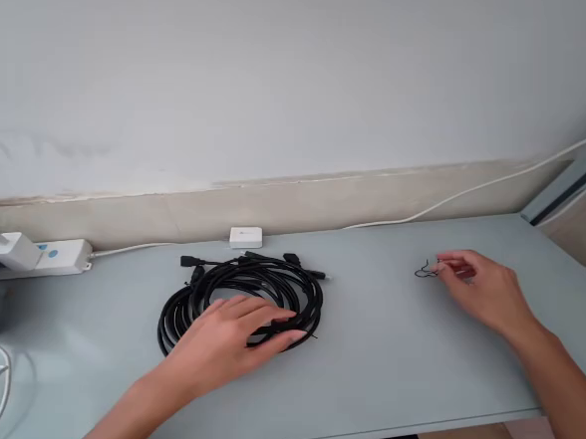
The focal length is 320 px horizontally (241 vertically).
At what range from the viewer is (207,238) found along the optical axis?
0.544 m

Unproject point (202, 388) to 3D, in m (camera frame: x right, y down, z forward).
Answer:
(-0.084, 0.207, 0.255)

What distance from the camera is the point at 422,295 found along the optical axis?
0.447m

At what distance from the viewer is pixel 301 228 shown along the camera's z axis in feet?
1.854

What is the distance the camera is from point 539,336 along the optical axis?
1.109 ft

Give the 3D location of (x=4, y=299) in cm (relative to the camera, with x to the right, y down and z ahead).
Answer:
(-45.3, 16.4, 43.8)

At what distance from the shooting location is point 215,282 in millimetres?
417

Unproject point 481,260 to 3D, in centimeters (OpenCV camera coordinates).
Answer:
(23.6, 7.2, 41.4)

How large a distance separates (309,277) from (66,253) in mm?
387

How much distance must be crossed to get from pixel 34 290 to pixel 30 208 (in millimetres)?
176

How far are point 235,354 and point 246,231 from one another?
0.935 ft

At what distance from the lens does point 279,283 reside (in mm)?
437

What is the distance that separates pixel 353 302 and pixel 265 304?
155mm

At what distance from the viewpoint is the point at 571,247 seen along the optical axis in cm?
73.8

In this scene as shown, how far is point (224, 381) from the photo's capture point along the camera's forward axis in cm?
26.2

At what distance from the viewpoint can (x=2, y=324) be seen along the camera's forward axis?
0.443 m
